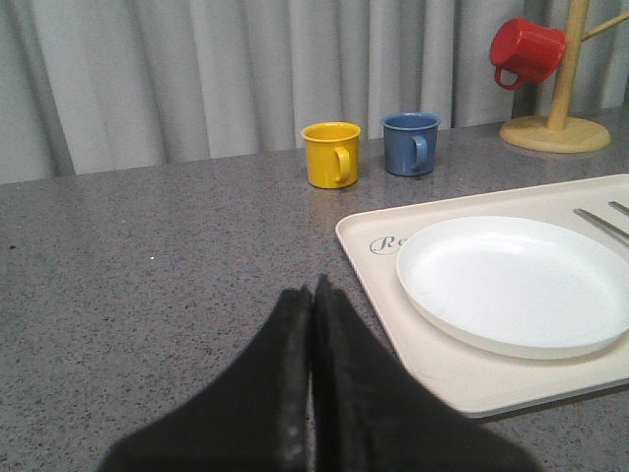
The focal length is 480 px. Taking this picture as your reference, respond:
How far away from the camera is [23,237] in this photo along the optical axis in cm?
56.2

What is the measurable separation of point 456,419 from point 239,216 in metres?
0.524

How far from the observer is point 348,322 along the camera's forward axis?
0.101 meters

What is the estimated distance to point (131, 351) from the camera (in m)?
0.380

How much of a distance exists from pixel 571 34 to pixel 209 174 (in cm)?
55.5

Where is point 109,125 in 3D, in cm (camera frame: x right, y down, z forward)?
(-30.2, -16.3, 71.2)

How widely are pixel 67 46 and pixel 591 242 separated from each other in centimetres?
67.3

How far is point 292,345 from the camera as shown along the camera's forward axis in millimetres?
92

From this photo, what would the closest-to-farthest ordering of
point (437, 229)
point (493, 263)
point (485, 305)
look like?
1. point (485, 305)
2. point (493, 263)
3. point (437, 229)

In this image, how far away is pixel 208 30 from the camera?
0.680 meters

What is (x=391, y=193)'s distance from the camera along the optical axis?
0.608 metres

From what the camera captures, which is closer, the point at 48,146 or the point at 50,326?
the point at 50,326

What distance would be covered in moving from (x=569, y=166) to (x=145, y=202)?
1.855 ft

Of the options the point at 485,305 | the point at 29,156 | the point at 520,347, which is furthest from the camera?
the point at 29,156

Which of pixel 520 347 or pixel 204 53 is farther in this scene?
pixel 204 53

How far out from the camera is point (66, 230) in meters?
0.573

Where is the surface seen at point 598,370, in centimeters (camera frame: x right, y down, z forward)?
(19.1, 9.1, 33.2)

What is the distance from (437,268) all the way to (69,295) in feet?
1.116

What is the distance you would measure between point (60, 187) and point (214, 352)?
1.496 feet

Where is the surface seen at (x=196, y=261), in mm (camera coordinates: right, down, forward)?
(-119, 26, 492)

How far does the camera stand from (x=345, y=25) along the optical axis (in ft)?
2.411

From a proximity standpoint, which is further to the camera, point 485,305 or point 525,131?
point 525,131

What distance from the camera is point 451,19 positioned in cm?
75.2
